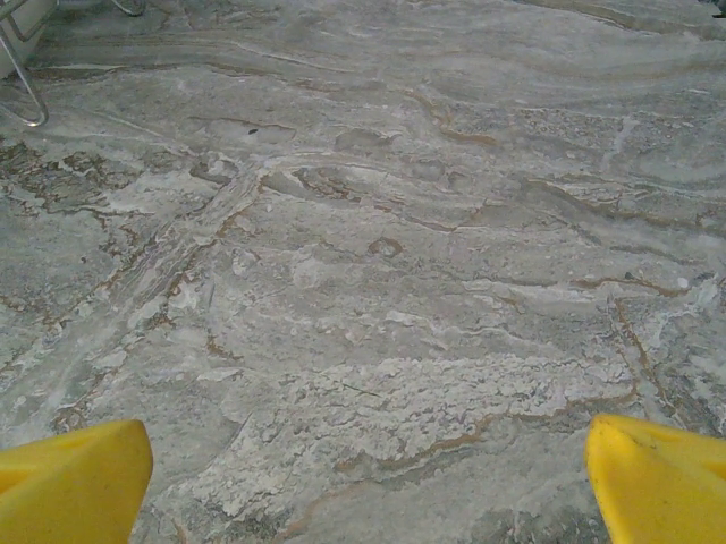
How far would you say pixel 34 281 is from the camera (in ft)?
0.625

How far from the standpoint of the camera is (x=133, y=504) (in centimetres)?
8.9

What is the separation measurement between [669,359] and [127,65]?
0.355m

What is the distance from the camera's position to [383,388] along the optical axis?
0.515 feet

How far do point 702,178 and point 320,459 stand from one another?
8.86 inches

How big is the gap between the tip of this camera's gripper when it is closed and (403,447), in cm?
5.7

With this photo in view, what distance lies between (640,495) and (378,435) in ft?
0.275

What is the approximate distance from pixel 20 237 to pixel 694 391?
0.288 meters

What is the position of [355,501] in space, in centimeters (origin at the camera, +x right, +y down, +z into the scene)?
(-0.3, 7.0, 13.5)

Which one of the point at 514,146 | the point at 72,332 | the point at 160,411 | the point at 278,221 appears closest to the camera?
the point at 160,411

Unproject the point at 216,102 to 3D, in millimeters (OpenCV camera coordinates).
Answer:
(-91, -104, 270)

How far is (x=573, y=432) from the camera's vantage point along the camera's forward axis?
0.146 meters

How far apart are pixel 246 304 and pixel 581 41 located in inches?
11.50

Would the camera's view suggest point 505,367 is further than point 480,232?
No

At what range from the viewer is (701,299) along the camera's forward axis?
0.577 ft

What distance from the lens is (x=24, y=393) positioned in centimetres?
15.9

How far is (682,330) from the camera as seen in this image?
0.550ft

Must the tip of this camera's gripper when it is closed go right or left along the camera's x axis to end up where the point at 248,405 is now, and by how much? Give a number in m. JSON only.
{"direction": "left", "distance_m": 0.041}

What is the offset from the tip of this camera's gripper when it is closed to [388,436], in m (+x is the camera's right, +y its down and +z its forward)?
(0.007, 0.019, 0.053)

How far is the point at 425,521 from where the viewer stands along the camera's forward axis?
131 mm

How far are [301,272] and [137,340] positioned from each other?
0.069m

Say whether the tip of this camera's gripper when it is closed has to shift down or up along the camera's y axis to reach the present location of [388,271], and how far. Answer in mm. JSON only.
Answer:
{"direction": "up", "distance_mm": 36}

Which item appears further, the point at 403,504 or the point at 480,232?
the point at 480,232

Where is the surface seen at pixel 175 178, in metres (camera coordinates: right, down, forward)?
(-0.098, -0.049, 0.228)

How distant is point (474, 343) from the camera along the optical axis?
6.56 inches

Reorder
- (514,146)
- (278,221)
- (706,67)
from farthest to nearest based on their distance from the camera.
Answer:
(706,67)
(514,146)
(278,221)

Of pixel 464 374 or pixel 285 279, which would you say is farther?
pixel 285 279
